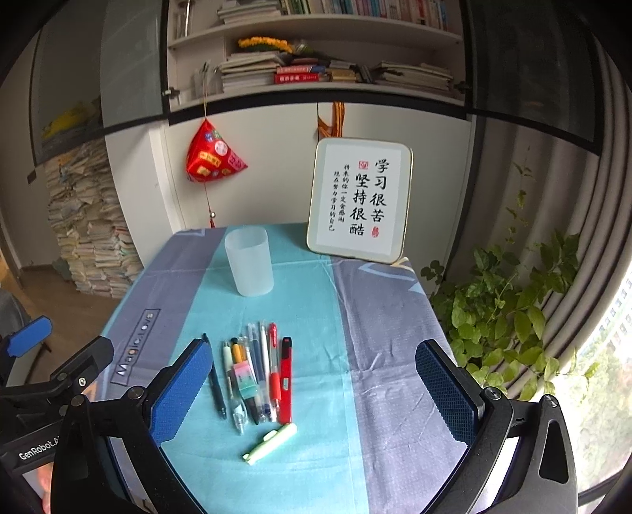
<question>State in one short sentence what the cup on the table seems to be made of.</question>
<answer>It seems to be made of frosted, translucent plastic.</answer>
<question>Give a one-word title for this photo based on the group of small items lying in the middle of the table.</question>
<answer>Stationery</answer>
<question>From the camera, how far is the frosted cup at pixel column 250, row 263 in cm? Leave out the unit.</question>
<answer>36.3</answer>
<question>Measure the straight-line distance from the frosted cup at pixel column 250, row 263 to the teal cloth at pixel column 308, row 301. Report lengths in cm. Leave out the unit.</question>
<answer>11.1</answer>
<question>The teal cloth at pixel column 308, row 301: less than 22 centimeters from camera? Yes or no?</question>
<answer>No</answer>
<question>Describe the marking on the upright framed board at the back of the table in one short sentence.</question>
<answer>It has columns of black Chinese characters with small red seal-like marks.</answer>
